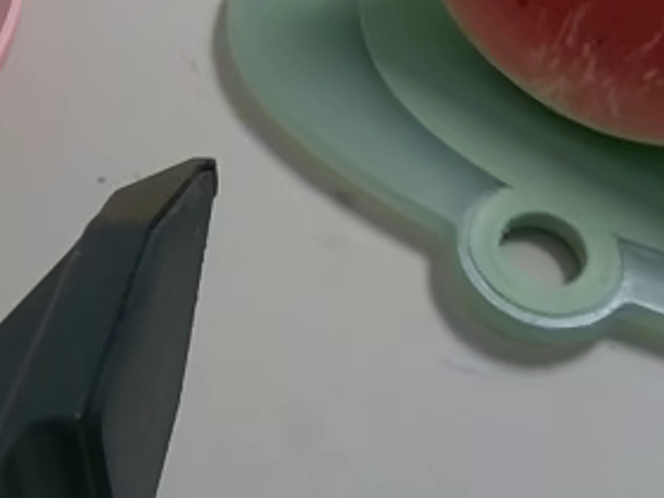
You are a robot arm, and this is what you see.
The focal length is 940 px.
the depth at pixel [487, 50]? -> About 8.8 in from the camera.
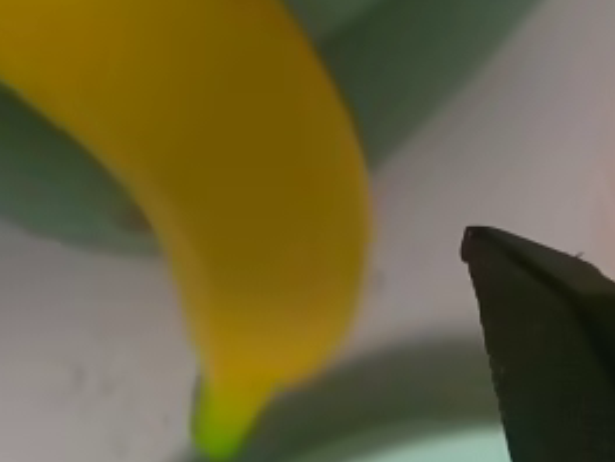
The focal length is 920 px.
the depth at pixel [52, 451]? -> About 7.5 in from the camera.
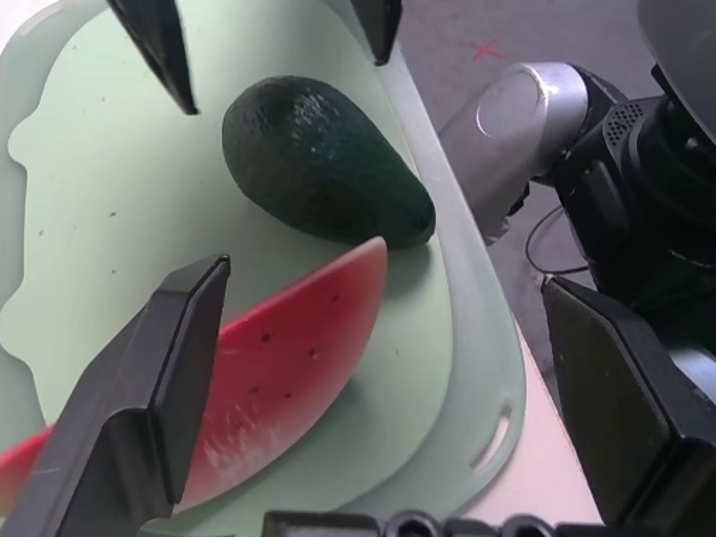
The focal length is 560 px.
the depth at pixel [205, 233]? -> About 9.7 in from the camera.
